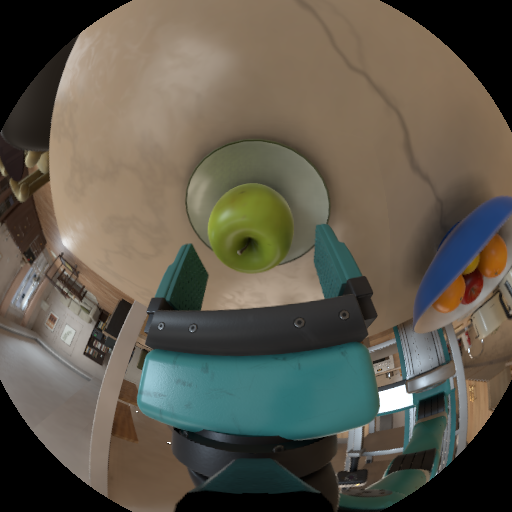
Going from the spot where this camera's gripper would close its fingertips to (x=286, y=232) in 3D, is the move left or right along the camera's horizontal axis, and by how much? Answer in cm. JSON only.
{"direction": "right", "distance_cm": 2.2}

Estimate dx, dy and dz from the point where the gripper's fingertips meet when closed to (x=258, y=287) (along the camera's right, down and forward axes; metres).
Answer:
(0.004, 0.054, 0.144)

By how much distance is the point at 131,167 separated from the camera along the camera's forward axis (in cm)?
14.5

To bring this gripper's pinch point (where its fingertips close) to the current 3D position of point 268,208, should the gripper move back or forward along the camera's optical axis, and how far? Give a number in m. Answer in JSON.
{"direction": "back", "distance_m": 0.019}

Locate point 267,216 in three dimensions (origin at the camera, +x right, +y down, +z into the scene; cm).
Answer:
(0.8, -2.6, 11.1)

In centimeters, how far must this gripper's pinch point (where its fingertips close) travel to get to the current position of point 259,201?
3.9

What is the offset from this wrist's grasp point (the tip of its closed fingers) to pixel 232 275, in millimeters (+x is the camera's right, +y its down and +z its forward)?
(-36, 33, 130)

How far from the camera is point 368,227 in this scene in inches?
6.76

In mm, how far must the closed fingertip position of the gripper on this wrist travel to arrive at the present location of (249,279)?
138

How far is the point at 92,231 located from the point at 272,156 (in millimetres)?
355

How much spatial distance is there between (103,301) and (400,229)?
5979 millimetres

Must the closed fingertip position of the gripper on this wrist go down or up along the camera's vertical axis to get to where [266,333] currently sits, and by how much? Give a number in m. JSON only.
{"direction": "down", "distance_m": 0.031}

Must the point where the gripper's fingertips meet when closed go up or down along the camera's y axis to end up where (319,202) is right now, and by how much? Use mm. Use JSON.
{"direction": "up", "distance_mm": 49}

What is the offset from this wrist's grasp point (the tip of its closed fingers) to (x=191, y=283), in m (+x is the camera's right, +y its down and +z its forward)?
(-0.046, 0.022, -0.016)

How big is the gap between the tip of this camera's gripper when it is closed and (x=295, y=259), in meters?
0.09

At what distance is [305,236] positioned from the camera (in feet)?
0.60

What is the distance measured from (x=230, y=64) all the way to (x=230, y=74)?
0.42 inches

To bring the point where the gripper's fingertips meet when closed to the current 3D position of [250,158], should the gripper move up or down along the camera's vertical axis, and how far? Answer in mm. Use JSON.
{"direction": "up", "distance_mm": 82}

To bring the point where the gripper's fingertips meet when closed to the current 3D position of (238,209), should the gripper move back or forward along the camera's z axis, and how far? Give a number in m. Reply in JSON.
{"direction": "back", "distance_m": 0.020}

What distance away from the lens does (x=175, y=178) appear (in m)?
0.16
